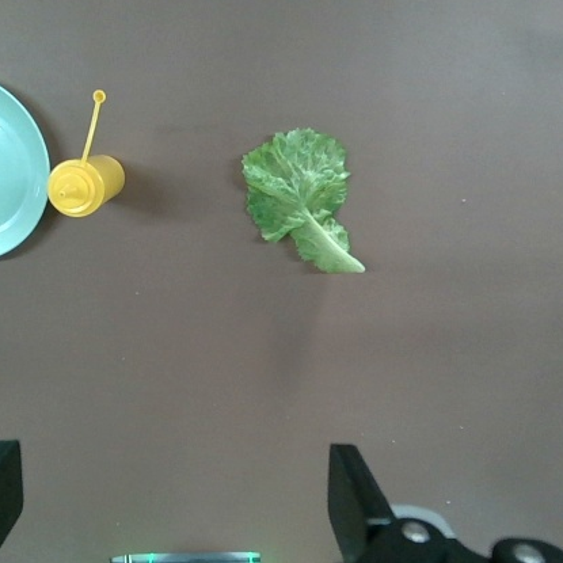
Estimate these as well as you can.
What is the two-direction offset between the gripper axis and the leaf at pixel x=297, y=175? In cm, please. right by 10.3 centimetres, up by 10.8 centimetres
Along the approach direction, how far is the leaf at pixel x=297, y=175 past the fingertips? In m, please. 0.409 metres
